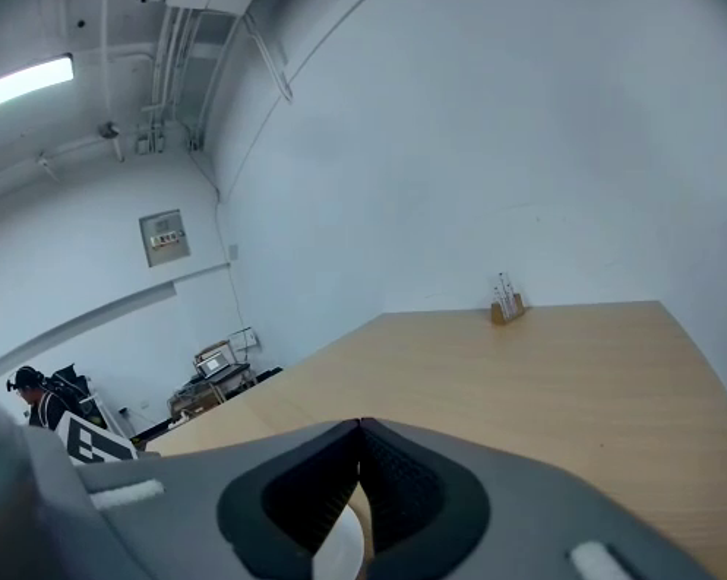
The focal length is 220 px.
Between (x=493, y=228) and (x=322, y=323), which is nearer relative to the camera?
(x=493, y=228)

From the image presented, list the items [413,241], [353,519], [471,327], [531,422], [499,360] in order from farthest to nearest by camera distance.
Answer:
[413,241], [471,327], [499,360], [531,422], [353,519]

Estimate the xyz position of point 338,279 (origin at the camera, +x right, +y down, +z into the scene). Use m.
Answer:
(-0.123, -0.052, 1.096)

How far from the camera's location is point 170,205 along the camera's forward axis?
1679 millimetres

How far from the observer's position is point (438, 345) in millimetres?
519

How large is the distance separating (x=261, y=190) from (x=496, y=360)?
1.582 metres

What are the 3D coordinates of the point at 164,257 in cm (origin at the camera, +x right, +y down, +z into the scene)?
(-183.0, -34.1, 165.1)

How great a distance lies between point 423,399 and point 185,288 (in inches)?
91.34

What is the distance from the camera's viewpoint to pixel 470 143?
539 millimetres

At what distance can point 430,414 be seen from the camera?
0.991ft

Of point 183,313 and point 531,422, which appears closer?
point 531,422

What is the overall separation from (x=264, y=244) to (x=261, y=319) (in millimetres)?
879

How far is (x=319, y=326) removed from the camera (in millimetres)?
1350

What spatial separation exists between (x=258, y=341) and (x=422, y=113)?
2.321 m

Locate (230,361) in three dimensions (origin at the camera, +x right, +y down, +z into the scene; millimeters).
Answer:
(-1231, 638, 1792)

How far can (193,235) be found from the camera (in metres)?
1.830

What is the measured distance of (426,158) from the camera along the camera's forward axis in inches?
25.14

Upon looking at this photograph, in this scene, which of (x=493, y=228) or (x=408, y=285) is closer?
(x=493, y=228)

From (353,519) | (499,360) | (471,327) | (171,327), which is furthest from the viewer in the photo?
(171,327)

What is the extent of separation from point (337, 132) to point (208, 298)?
1929 millimetres

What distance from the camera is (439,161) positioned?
2.016 ft

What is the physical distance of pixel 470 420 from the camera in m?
0.263

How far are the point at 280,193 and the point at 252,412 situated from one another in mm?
1177
